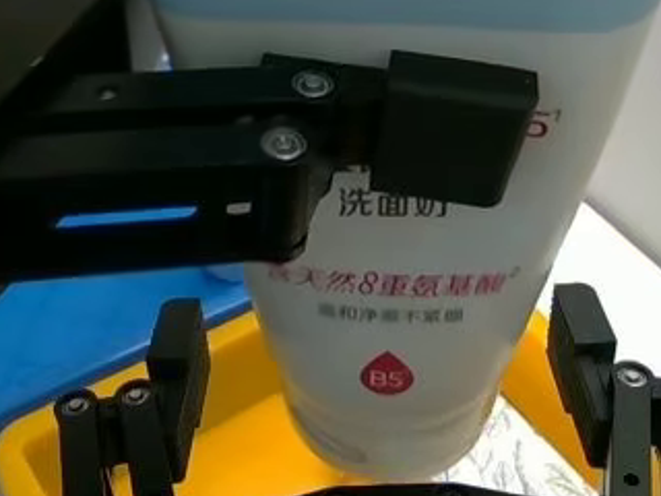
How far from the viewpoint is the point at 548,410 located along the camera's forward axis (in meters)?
0.390

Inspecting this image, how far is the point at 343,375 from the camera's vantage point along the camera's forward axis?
162mm

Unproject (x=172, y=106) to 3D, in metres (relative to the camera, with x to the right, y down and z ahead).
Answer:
(-0.018, -0.016, 0.092)

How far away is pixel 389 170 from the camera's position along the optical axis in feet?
0.397

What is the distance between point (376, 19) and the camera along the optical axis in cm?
11.2

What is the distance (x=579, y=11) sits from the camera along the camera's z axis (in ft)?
0.311

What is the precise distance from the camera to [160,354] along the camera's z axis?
0.162m

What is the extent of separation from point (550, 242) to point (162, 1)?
0.242ft

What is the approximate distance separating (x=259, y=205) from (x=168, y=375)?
0.071m

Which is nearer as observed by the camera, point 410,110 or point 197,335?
point 410,110

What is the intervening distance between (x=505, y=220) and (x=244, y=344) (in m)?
0.244

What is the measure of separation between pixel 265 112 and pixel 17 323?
1.143ft

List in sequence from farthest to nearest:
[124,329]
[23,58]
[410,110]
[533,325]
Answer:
1. [124,329]
2. [533,325]
3. [410,110]
4. [23,58]

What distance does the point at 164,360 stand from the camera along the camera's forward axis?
6.36 inches

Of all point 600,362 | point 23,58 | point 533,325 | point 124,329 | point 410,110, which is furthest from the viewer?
point 124,329

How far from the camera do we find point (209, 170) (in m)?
0.090

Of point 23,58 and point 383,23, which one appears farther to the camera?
point 383,23

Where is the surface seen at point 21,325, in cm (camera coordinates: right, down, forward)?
(-15.5, 3.9, 41.3)

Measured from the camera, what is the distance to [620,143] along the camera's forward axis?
1.785 ft

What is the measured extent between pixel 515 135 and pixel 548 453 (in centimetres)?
29.4

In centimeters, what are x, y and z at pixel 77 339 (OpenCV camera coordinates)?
(-12.7, 4.6, 41.3)

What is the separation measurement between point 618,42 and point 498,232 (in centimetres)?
3.8

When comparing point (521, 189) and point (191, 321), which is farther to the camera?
point (191, 321)
